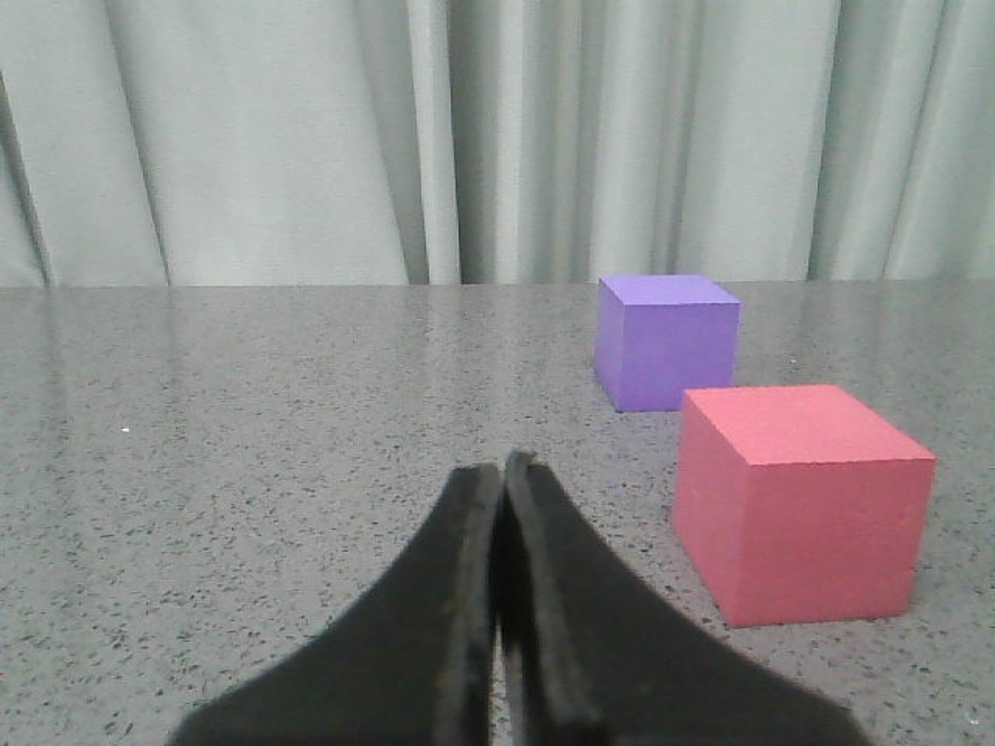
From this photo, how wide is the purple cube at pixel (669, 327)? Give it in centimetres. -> 7.9
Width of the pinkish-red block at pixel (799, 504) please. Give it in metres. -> 0.085
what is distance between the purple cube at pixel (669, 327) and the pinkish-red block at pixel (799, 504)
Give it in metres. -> 0.166
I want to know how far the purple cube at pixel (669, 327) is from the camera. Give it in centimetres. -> 39.0
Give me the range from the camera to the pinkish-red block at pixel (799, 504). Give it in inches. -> 9.2
